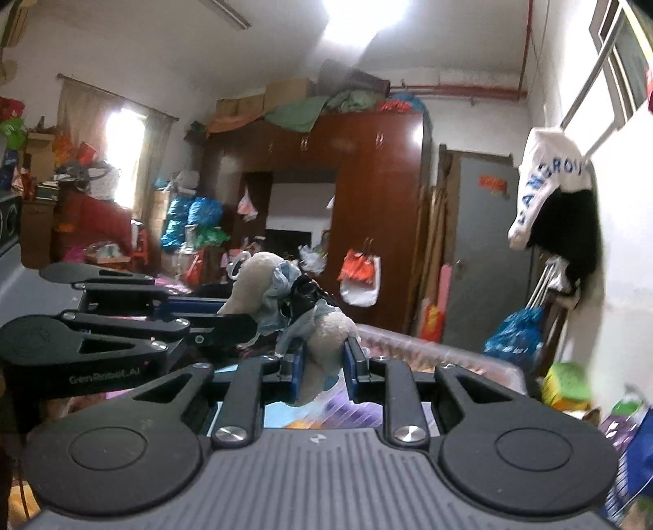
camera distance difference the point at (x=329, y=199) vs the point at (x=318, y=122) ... 0.5 metres
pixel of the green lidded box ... not in the image
